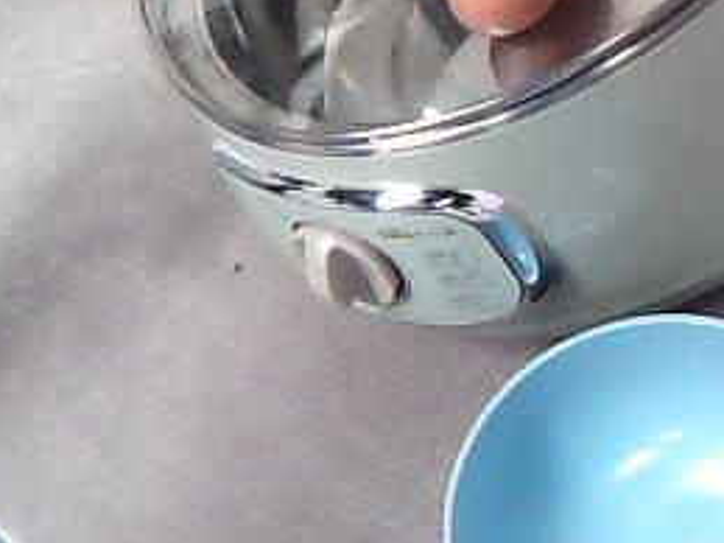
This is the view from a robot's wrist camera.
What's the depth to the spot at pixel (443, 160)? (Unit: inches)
13.9
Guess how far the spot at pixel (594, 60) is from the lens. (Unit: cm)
33.2
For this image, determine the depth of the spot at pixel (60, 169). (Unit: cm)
63.9
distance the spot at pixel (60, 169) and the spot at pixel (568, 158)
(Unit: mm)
358
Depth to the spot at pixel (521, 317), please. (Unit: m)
0.409
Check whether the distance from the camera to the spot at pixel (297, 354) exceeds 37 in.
No
